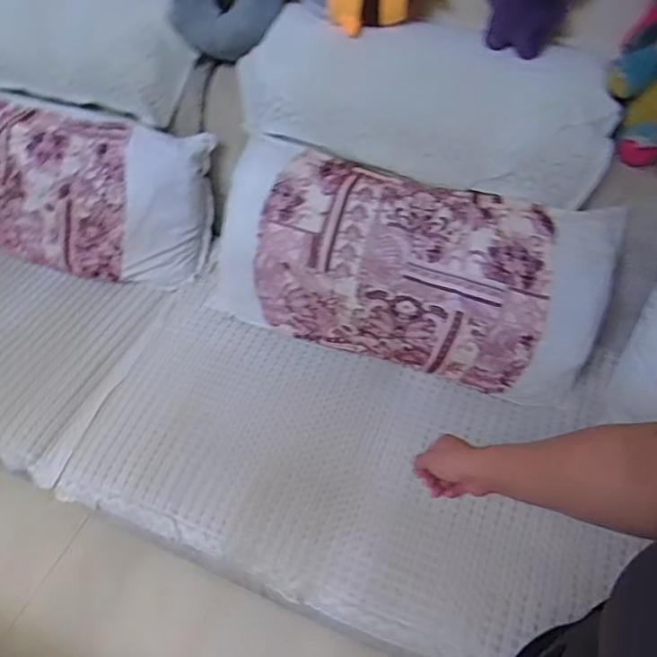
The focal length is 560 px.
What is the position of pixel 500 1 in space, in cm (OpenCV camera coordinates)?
(30.7, -58.5, 100.7)

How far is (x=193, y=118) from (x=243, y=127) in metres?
0.15

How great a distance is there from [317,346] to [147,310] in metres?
0.42

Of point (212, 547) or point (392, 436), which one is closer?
point (212, 547)

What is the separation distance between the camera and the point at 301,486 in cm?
103.1

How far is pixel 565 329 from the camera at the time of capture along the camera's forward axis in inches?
40.28

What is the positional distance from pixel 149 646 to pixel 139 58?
48.13 inches

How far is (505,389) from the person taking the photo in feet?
3.50

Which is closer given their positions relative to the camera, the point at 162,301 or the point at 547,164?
the point at 547,164

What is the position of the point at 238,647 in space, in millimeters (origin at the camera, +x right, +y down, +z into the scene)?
(-191, 676, 1193)

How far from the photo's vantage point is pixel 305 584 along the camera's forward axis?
92.7cm

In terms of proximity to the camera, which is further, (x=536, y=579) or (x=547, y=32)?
(x=547, y=32)

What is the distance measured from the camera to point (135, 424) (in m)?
1.12

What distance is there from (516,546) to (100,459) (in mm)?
768

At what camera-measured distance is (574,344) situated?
1035mm

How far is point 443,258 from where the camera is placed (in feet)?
3.29

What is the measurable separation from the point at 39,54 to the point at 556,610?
1.56 meters

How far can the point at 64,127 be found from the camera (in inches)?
48.74

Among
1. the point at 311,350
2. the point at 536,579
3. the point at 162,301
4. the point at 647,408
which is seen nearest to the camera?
the point at 536,579

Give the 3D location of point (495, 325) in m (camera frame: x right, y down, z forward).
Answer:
(0.298, -0.006, 1.002)

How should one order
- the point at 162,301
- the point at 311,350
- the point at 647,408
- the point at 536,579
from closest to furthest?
the point at 536,579
the point at 647,408
the point at 311,350
the point at 162,301

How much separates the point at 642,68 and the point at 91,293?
1.24 metres

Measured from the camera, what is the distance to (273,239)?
1106 millimetres
